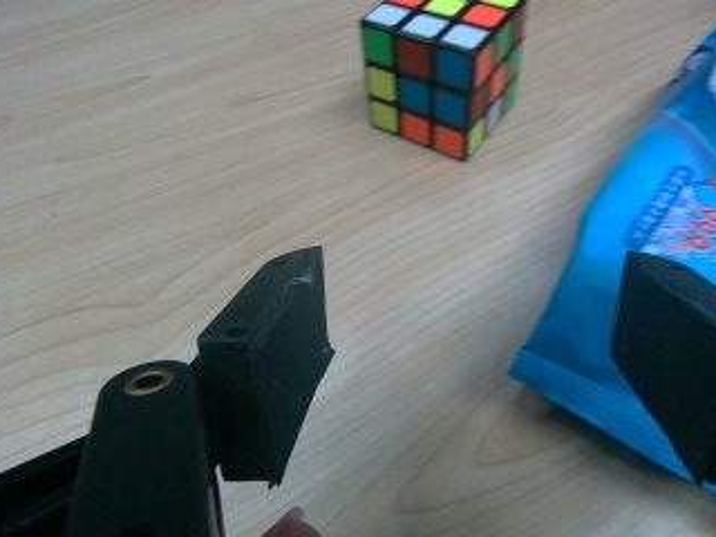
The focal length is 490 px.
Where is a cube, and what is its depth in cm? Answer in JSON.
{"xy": [441, 45], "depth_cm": 19.5}
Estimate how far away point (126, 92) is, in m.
0.274
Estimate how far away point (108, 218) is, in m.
0.219
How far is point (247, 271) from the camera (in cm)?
20.0
